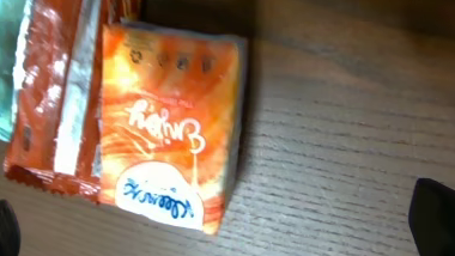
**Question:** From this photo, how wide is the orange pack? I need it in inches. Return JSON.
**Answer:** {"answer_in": 2.1}

